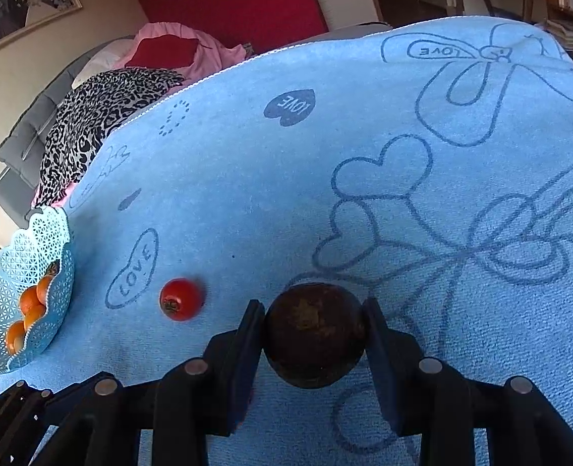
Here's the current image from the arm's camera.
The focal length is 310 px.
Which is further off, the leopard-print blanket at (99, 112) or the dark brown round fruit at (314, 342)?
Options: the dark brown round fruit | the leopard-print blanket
the leopard-print blanket
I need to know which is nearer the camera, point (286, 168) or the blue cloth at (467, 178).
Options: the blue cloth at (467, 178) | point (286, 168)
the blue cloth at (467, 178)
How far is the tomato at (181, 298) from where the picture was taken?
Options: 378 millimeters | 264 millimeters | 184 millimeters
184 millimeters
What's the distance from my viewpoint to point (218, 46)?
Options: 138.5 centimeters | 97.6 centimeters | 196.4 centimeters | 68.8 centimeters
196.4 centimeters
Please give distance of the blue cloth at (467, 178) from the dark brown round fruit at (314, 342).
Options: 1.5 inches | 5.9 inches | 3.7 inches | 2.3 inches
5.9 inches
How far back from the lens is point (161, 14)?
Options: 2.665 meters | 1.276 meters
2.665 meters
